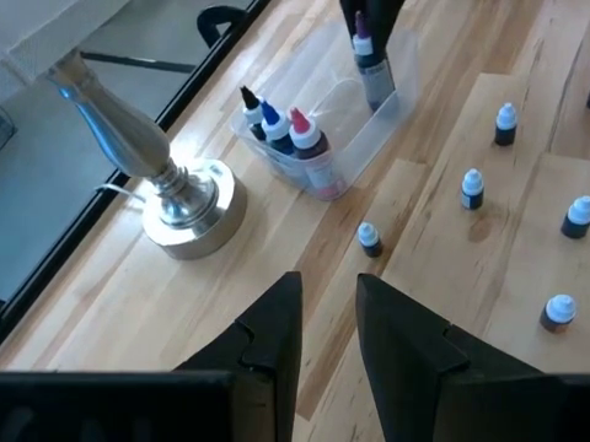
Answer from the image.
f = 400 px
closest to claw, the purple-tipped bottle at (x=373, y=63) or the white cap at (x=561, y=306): white cap
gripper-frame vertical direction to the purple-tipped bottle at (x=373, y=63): up
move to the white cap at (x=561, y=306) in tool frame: right: 7.1 inches, down: 3.9 inches, forward: 6.0 inches
